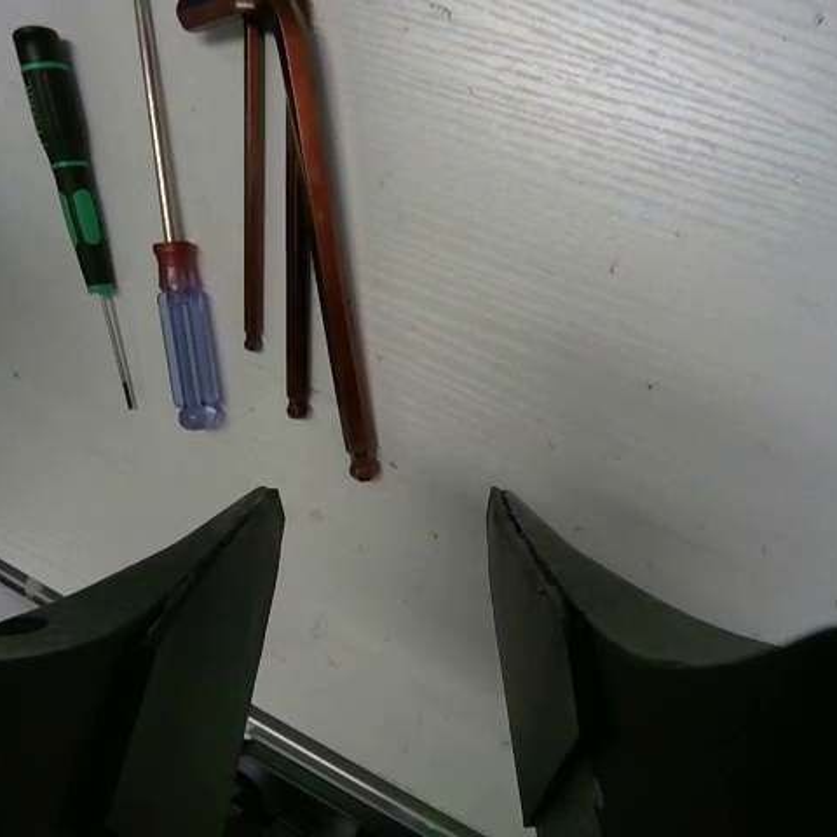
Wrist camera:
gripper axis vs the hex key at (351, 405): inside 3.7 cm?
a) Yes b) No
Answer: b) No
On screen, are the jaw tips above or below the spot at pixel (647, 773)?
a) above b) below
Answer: a) above
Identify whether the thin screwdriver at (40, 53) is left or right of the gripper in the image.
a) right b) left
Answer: b) left
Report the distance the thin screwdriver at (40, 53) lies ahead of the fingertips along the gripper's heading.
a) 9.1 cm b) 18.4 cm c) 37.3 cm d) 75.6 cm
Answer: b) 18.4 cm
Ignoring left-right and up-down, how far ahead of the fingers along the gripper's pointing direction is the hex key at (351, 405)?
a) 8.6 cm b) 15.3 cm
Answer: a) 8.6 cm
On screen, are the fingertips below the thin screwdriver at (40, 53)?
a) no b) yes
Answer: b) yes
